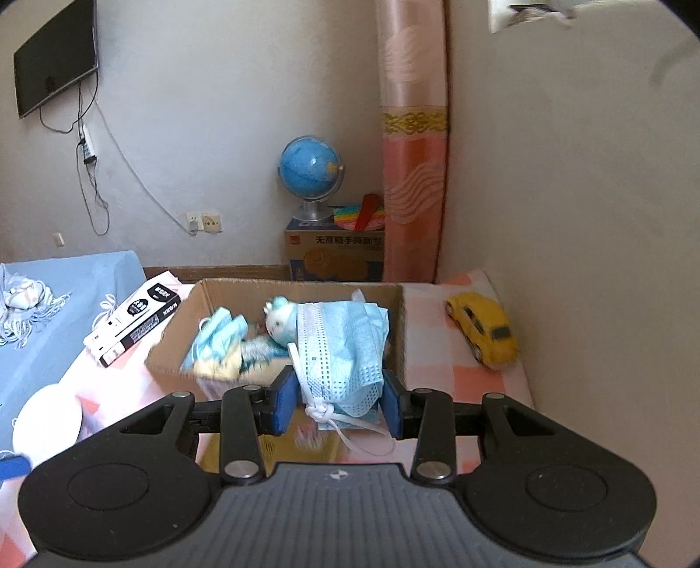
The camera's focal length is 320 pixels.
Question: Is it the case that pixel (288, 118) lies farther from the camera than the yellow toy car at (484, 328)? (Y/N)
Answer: Y

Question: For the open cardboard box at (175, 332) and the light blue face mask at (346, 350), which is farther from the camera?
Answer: The open cardboard box is more distant.

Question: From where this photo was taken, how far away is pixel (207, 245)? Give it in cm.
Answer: Maybe 137.9 cm.

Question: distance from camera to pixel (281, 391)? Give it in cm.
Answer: Looks like 10.8 cm.

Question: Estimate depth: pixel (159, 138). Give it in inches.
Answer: Estimated at 42.5 in.

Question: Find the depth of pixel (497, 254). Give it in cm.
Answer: Maybe 41.7 cm.

